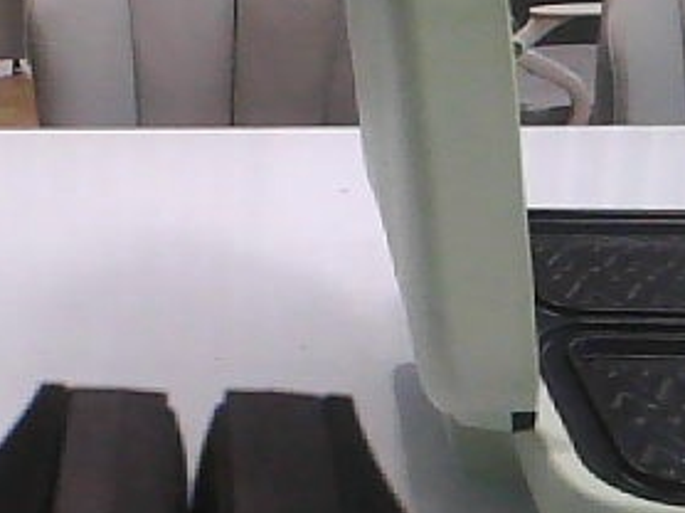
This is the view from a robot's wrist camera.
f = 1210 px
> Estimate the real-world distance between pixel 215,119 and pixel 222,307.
Approx. 0.899 m
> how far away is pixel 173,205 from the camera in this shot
Approx. 0.764 m
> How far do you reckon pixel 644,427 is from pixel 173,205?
Approx. 0.407 m
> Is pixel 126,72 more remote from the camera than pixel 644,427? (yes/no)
Yes
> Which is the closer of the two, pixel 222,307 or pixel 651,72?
Pixel 222,307
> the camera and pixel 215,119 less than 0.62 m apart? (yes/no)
No
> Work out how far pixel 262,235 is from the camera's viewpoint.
Approx. 0.721 m
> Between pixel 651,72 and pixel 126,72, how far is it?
Approx. 0.596 m
